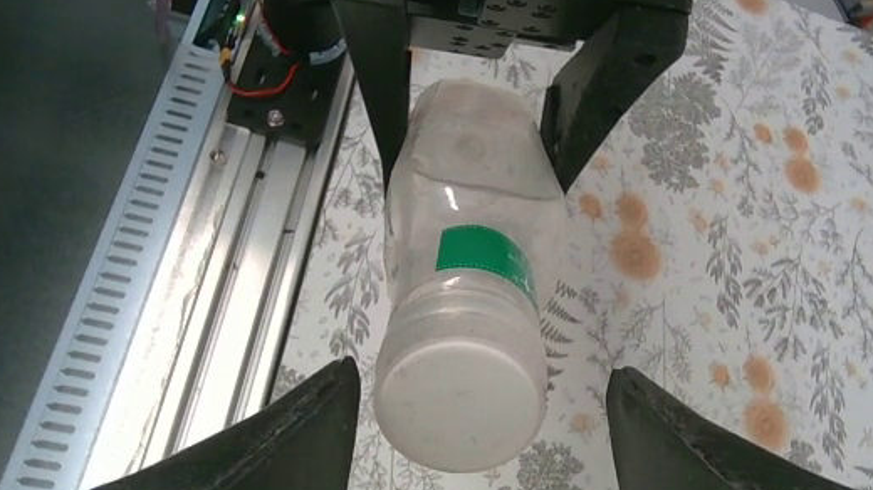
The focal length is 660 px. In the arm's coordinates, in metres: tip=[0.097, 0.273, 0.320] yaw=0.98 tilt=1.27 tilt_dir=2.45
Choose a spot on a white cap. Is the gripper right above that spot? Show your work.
White cap: at (464, 390)
Going straight down, the gripper lands at: (482, 380)
Error right in the picture ~ -0.004 m
Error up in the picture ~ -0.003 m
Picture right, in the arm's axes = (cos(yaw), sin(yaw)) = (cos(0.98), sin(0.98)) = (0.557, 0.830)
Picture up, in the arm's axes = (-sin(yaw), cos(yaw)) = (-0.830, 0.557)
Move = error right * picture right + error up * picture up = -0.004 * (0.557, 0.830) + (-0.003) * (-0.830, 0.557) = (0.000, -0.005) m
Target = tip + move = (0.097, 0.273) + (0.000, -0.005) = (0.097, 0.268) m
Length of the move = sqrt(0.000**2 + (-0.005)**2) = 0.005 m
Lined up (within 0.02 m)? 0.005 < 0.02, so yes
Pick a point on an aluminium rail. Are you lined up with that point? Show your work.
Aluminium rail: at (203, 284)
Going straight down, the gripper lands at: (482, 380)
Error right in the picture ~ -0.106 m
Error up in the picture ~ 0.136 m
Picture right, in the arm's axes = (cos(yaw), sin(yaw)) = (cos(0.98), sin(0.98)) = (0.557, 0.830)
Picture up, in the arm's axes = (-sin(yaw), cos(yaw)) = (-0.830, 0.557)
Move = error right * picture right + error up * picture up = -0.106 * (0.557, 0.830) + 0.136 * (-0.830, 0.557) = (-0.172, -0.012) m
Target = tip + move = (0.097, 0.273) + (-0.172, -0.012) = (-0.075, 0.261) m
Length of the move = sqrt((-0.172)**2 + (-0.012)**2) = 0.172 m
Lined up (within 0.02 m)? 0.172 >= 0.02, so no
